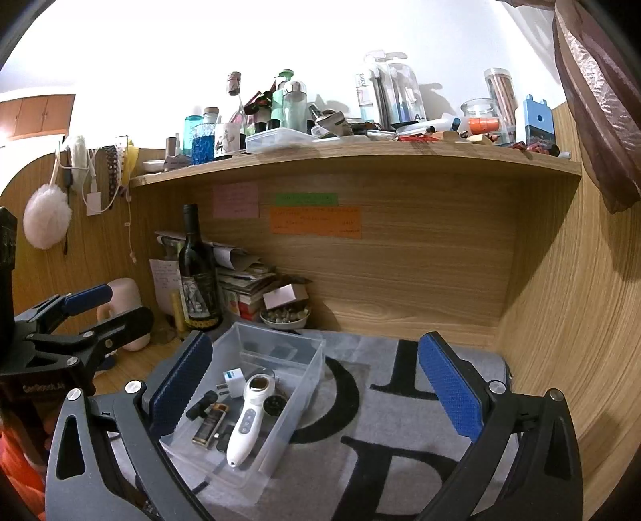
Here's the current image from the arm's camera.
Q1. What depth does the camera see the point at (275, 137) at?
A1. 24.9 cm

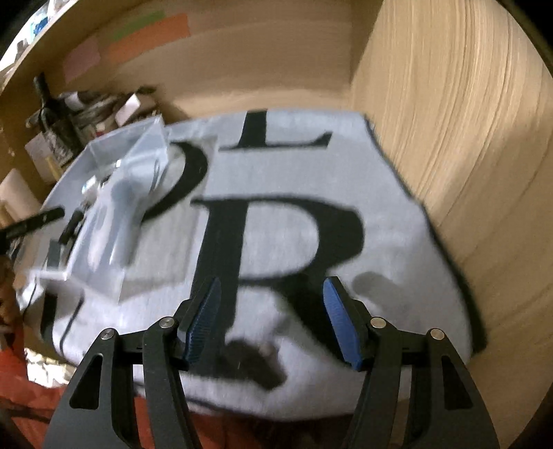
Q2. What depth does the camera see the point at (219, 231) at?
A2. 20.8 cm

